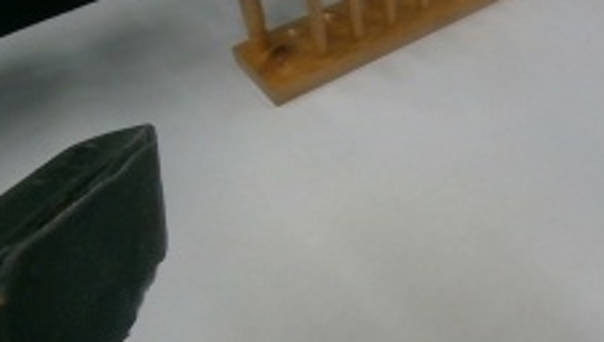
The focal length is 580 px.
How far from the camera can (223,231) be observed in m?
0.33

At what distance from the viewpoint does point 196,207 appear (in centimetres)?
34.6

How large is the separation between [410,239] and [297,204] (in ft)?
0.22

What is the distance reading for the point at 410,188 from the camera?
1.072ft

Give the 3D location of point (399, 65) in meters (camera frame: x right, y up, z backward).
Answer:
(0.070, 0.075, -0.406)

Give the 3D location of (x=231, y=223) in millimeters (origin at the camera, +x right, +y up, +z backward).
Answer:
(-37, -28, -333)

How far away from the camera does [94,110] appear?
1.402ft

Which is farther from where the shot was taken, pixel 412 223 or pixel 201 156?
pixel 201 156

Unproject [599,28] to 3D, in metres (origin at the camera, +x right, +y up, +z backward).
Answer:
(0.221, 0.105, -0.397)

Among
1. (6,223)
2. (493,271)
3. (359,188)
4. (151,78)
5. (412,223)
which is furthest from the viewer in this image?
(151,78)

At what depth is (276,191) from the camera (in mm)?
344

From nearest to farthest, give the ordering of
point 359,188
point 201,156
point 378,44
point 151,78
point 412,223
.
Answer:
point 412,223 < point 359,188 < point 201,156 < point 378,44 < point 151,78

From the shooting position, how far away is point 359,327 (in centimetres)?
27.5

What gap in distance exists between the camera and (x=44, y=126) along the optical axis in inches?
16.64

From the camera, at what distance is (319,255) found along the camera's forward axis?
0.31 metres

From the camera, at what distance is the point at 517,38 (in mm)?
406

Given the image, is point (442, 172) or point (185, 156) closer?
point (442, 172)

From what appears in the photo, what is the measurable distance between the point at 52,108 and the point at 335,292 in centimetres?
26.3

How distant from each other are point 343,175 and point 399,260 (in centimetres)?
6.9

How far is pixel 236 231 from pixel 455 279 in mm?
120

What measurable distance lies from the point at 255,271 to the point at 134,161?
23.0 cm

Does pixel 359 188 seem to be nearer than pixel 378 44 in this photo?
Yes
